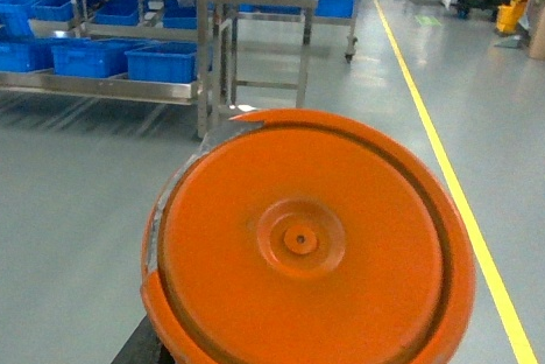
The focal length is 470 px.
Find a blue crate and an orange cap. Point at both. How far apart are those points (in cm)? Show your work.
Blue crate: at (143, 61), depth ≈ 236.6 cm
Orange cap: at (309, 264), depth ≈ 6.6 cm
Gap in the image plane ≈ 82.6 cm
Depth gap = 236.6 - 6.6 = 230.0 cm
Straight-line distance = √(gap in the image plane² + depth gap²) = √(82.6² + 230.0²) = 244.4 cm
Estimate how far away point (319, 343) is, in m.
0.063
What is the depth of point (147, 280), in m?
0.066
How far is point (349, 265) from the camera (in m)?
0.066
